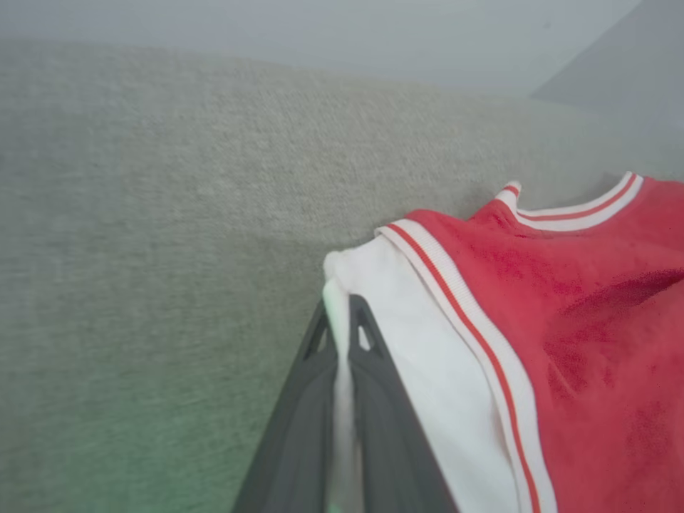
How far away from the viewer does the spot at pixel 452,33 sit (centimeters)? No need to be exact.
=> about 41 cm
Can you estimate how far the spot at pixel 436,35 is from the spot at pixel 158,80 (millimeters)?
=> about 367 mm
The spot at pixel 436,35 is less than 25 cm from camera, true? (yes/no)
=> no
